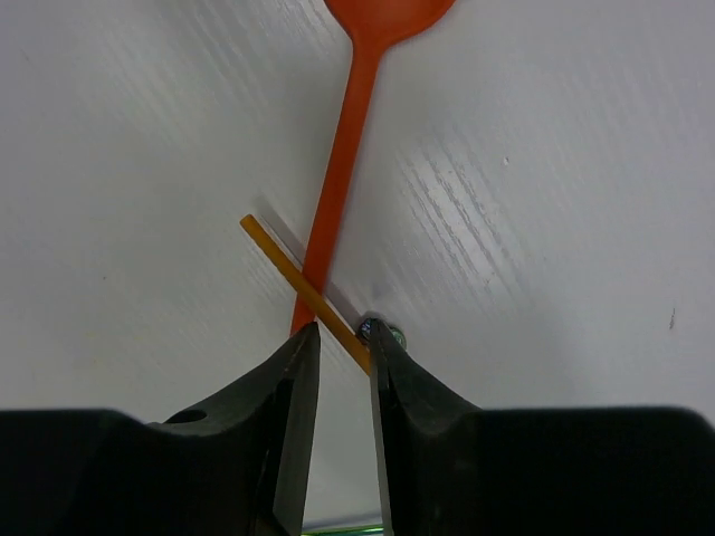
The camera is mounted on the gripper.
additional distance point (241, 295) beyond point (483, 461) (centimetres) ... 13.3
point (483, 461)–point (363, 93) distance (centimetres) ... 11.9
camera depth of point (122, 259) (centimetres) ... 16.1
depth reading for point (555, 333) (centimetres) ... 17.3
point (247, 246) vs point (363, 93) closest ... point (363, 93)
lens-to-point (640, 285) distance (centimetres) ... 16.4
